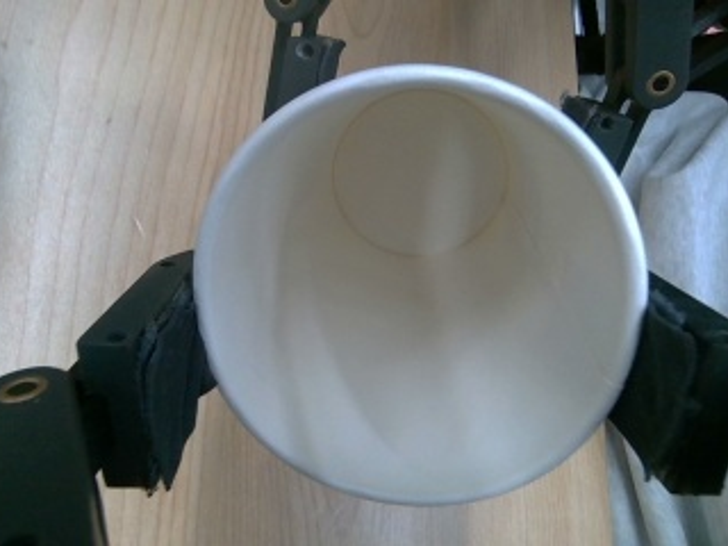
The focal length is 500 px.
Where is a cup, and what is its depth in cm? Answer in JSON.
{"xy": [422, 269], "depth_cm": 13.2}
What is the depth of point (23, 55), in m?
0.17
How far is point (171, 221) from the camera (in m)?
0.17
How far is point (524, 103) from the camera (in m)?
0.07
